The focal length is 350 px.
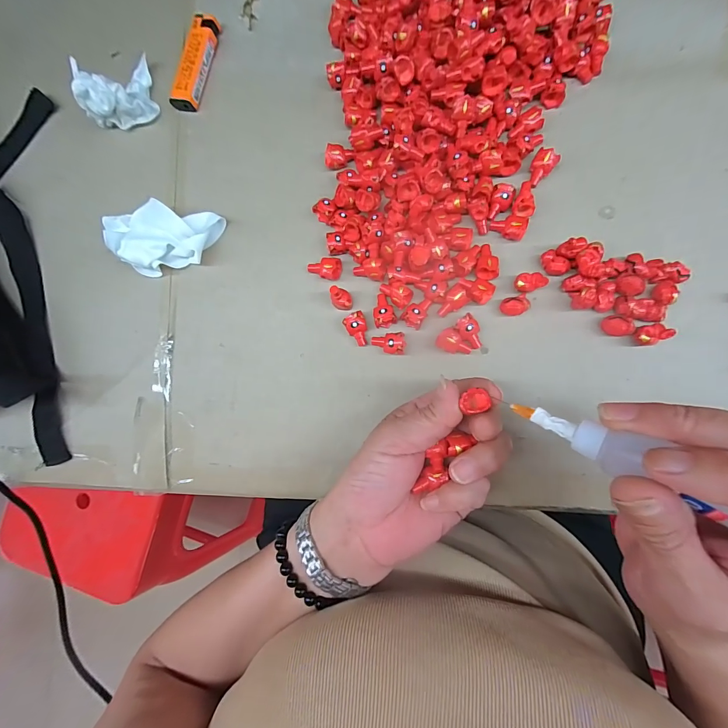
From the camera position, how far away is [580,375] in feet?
0.85

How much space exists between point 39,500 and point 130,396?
444 millimetres

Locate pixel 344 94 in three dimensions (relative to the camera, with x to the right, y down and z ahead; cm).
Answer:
(-1.6, -22.1, 28.7)

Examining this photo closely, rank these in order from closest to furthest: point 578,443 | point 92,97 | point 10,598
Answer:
point 578,443, point 92,97, point 10,598

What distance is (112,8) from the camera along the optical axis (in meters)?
0.34

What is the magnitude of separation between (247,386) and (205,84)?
0.886 feet

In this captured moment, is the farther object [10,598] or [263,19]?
[10,598]

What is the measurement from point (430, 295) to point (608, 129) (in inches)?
7.29

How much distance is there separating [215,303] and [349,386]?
0.13 meters

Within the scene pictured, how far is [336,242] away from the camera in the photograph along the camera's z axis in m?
0.27

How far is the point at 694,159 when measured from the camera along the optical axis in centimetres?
25.2

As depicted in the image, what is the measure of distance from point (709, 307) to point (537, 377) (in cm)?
12.2

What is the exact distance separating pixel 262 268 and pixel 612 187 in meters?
0.28

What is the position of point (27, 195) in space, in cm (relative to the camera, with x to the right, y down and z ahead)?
(-32.0, -16.1, 33.3)

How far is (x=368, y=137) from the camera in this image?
269 millimetres

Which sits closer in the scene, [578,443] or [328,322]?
[578,443]

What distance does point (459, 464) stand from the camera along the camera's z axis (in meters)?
0.20

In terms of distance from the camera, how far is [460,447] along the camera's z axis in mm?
214

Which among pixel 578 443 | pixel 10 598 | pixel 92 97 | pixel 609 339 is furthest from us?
pixel 10 598

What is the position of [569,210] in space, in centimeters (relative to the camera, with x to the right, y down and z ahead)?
(15.5, -11.5, 26.3)

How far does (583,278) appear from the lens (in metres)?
0.24

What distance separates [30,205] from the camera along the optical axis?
0.33 m

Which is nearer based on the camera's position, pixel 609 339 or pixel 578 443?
pixel 578 443
